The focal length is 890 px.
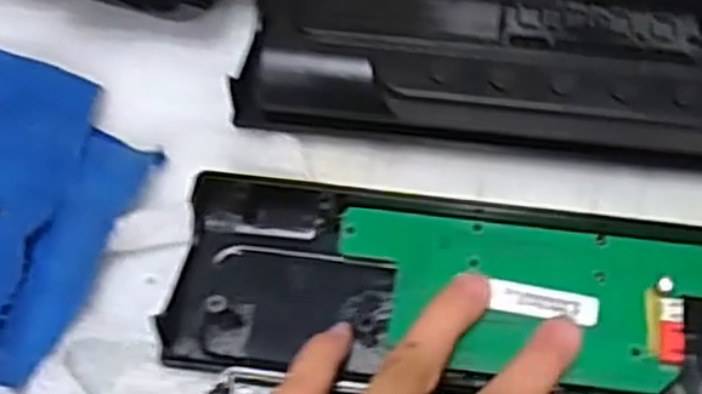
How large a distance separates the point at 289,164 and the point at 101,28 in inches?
4.24

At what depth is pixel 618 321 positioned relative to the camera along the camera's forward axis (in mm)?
295

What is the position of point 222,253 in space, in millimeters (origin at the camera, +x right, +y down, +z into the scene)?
(-45, 20, 321)

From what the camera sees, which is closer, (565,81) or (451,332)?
(451,332)

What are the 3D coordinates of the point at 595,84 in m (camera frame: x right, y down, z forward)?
(0.088, -0.040, 0.311)

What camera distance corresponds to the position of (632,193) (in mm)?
328

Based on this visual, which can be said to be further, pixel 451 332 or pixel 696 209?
pixel 696 209

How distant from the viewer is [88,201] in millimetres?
339

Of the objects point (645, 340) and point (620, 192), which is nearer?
point (645, 340)

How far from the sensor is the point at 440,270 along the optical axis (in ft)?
1.01

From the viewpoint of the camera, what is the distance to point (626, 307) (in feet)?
0.97

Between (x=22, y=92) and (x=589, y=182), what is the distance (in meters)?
0.22

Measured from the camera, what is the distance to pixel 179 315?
1.009 ft

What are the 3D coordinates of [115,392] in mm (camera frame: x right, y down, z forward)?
(-78, 65, 309)

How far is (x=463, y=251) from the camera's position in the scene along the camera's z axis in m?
0.31

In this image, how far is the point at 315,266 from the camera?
0.32 meters

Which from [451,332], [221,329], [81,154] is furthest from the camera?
[81,154]

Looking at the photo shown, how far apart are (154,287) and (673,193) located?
0.638 ft

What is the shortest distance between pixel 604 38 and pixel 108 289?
202 millimetres

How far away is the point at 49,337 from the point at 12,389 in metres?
0.02

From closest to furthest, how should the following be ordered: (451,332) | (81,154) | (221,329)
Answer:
(451,332), (221,329), (81,154)

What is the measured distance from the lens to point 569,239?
312 mm

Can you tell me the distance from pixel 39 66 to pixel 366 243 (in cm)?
15.4
